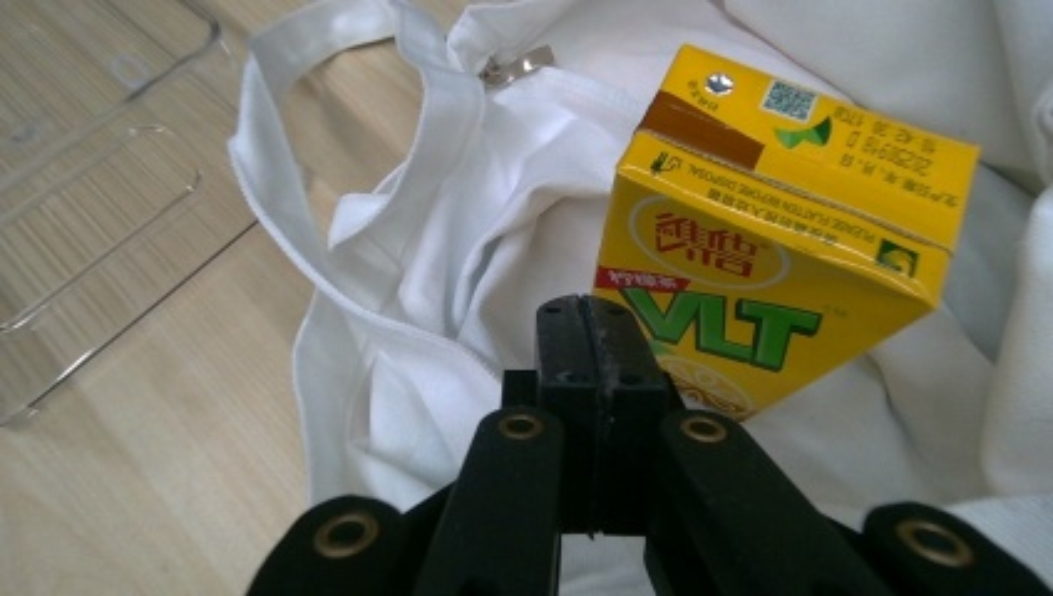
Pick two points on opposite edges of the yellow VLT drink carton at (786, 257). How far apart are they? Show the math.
Real size ~ 6.2 cm
Endpoints: (613, 195), (931, 309)
Size in the image = sqrt((931 - 613)**2 + (309 - 195)**2) = 338 px
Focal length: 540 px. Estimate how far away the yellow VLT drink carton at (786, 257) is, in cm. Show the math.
Distance from the camera = focal length * real size / size in the image = 540 * 6.2 / 338 = 9.9 cm
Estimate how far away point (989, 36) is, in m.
0.163
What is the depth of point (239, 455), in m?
0.196
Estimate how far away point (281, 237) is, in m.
0.159
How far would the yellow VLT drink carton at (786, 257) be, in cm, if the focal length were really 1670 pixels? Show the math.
Distance from the camera = focal length * real size / size in the image = 1670 * 6.2 / 338 = 30.6 cm
